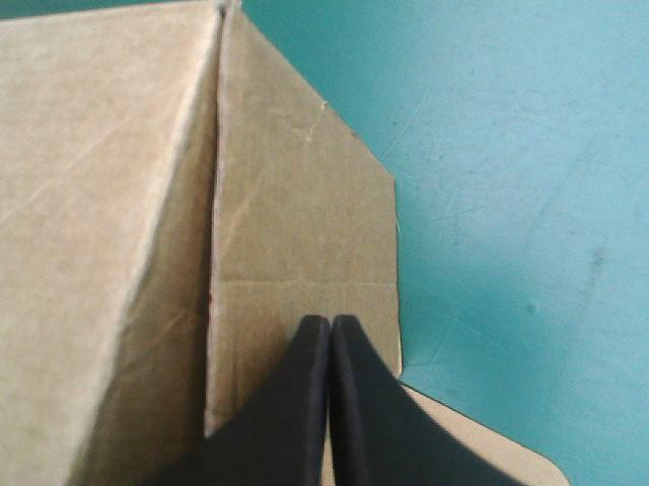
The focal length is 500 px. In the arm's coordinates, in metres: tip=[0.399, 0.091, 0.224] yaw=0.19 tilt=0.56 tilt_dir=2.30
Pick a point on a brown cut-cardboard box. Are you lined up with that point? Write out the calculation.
Brown cut-cardboard box: pixel (118, 96)
Where the gripper would land: (409, 311)
Offset right in the picture ≈ -0.028 m
Offset up in the picture ≈ 0.050 m
Picture right, in the arm's axes = (cos(yaw), sin(yaw)) = (cos(0.19), sin(0.19)) = (0.982, 0.189)
Picture up, in the arm's axes = (-sin(yaw), cos(yaw)) = (-0.189, 0.982)
Move = offset right * picture right + offset up * picture up = -0.028 * (0.982, 0.189) + 0.050 * (-0.189, 0.982) = (-0.037, 0.044) m
Goal = tip + move = (0.399, 0.091) + (-0.037, 0.044) = (0.362, 0.135) m
Length of the move = sqrt((-0.037)^2 + 0.044^2) = 0.057 m
Lined up (within 0.02 m)? 0.057 >= 0.02, so no
